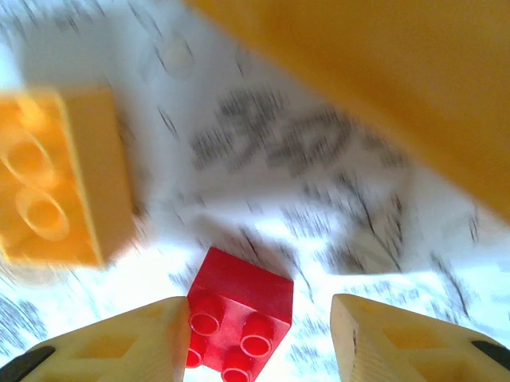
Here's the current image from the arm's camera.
In the camera view, does sliding the red lego at pixel (239,318) toward the orange lego at pixel (55,187) mean moving it right or left?
(1) left
(2) right
Answer:
(1) left
Sweeping your eyes across this photo in one direction, from which side, left or right, should you start so that the red lego at pixel (239,318) is seen before the orange lego at pixel (55,187)?
(1) left
(2) right
Answer:
(2) right
